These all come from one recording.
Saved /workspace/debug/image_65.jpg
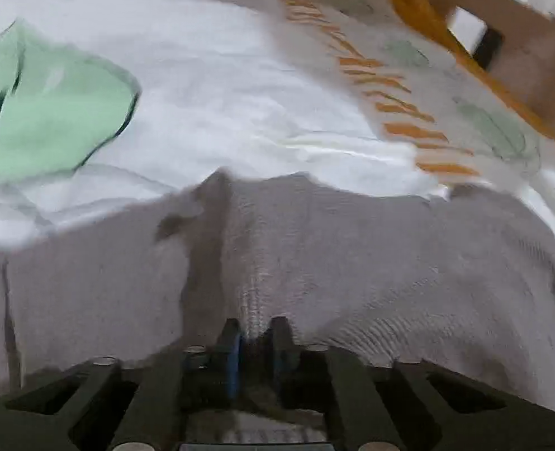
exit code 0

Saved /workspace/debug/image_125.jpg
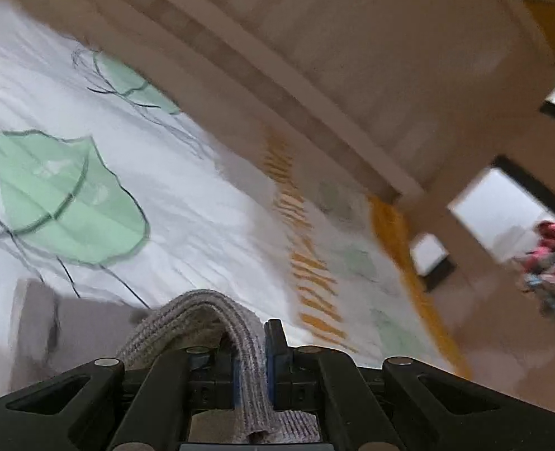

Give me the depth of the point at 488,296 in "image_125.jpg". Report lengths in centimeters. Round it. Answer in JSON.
{"value_cm": 103}
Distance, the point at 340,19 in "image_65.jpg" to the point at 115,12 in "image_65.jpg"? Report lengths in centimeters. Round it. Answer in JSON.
{"value_cm": 48}
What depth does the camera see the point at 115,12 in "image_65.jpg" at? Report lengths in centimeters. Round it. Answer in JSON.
{"value_cm": 39}
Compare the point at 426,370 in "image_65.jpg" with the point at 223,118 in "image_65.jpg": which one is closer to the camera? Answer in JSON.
{"value": "point at 426,370 in \"image_65.jpg\""}
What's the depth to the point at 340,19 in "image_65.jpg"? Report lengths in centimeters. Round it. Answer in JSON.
{"value_cm": 73}
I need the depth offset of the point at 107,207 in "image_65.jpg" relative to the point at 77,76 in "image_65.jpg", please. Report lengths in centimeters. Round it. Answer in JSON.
{"value_cm": -9}
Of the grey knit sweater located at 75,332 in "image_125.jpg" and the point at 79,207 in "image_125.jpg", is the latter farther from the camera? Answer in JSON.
{"value": true}
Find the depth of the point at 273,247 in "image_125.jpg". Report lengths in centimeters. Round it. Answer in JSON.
{"value_cm": 71}
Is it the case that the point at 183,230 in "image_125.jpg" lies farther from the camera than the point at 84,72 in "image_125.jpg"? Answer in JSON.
{"value": false}
